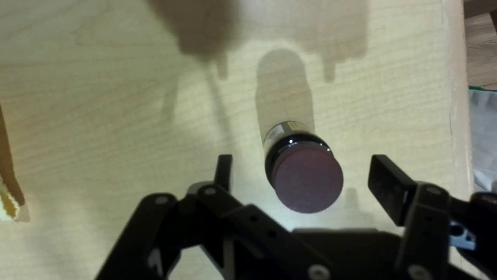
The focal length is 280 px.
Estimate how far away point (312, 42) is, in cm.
23.6
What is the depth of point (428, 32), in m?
0.233
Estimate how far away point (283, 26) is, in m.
0.234
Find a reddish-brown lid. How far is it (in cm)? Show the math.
Location: (309, 179)
Edge pixels: (291, 147), (323, 209)
Size in pixels = √((323 − 291)² + (209 − 147)²) = 70 px
Actual size ≈ 4.1 cm
Distance from the camera = focal length × actual size ÷ size in pixels = 280 × 4.1 ÷ 70 = 16.4 cm
